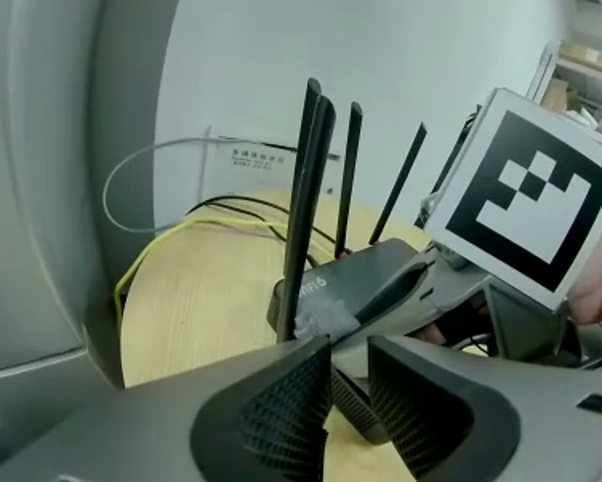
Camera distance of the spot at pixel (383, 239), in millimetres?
Roughly 470 millimetres from the viewpoint.

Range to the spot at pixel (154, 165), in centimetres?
The depth is 43.1 centimetres.

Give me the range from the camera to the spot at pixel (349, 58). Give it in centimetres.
Estimated at 42.8 centimetres.

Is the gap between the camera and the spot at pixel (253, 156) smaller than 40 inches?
yep

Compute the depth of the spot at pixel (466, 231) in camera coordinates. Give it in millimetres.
89 millimetres from the camera.

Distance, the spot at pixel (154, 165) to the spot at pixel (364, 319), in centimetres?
~46.0 centimetres

